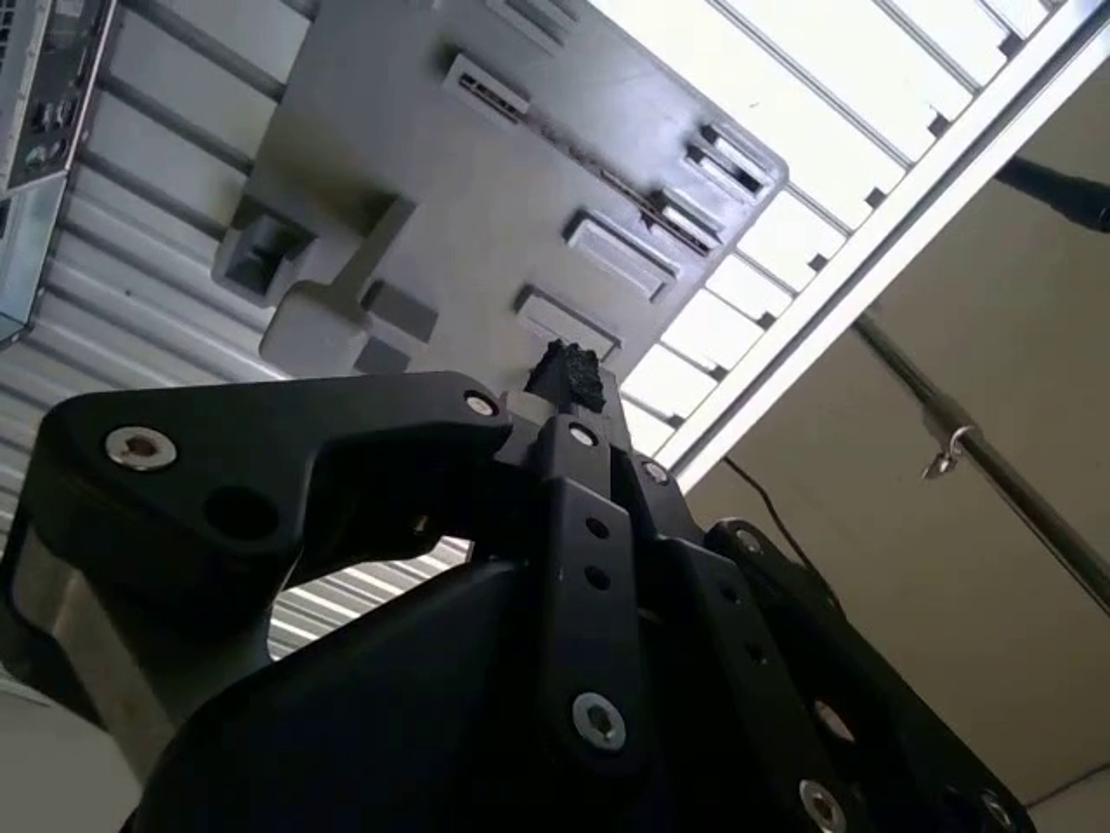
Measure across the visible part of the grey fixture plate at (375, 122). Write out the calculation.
Real span ≈ 21.4 cm
Opposite edges: (309, 32), (666, 321)
Span in the image = √((666 - 309)² + (321 - 32)²) = 459 px
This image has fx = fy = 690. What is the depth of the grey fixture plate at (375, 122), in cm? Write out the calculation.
Depth = focal length × real span / span in the image = 690 × 21.4 / 459 = 32.2 cm
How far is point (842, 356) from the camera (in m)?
1.29
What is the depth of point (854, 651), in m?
0.10
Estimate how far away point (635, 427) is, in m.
0.41
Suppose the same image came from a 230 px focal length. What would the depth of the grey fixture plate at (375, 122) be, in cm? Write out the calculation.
Depth = focal length × real span / span in the image = 230 × 21.4 / 459 = 10.7 cm
